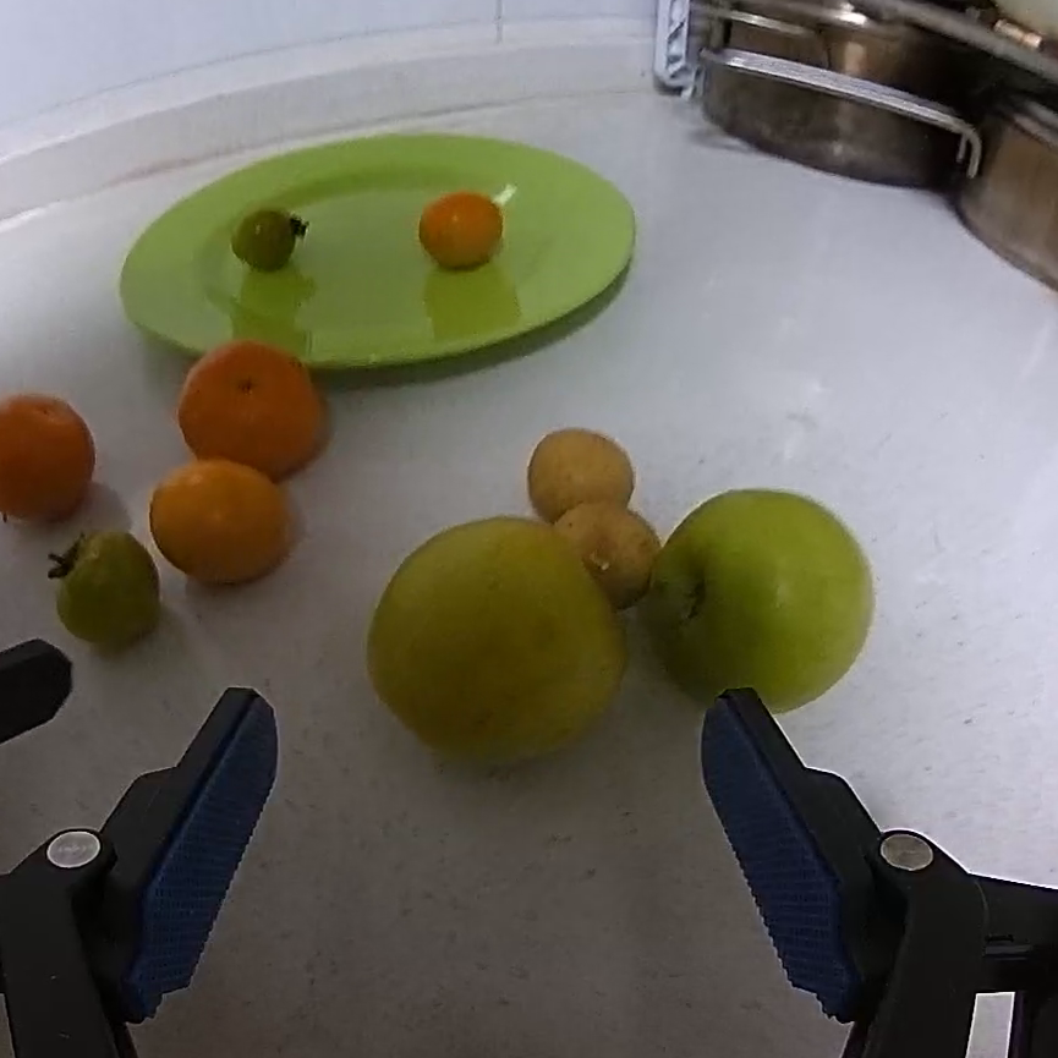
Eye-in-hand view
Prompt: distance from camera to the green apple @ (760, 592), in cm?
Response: 13.6 cm.

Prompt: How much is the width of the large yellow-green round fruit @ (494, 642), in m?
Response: 0.045 m.

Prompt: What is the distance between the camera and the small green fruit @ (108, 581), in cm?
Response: 16.5 cm.

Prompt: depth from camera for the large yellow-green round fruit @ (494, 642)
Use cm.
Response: 12.9 cm.

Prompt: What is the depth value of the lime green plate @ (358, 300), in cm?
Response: 28.2 cm.

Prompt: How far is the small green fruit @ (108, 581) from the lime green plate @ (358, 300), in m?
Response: 0.157 m.

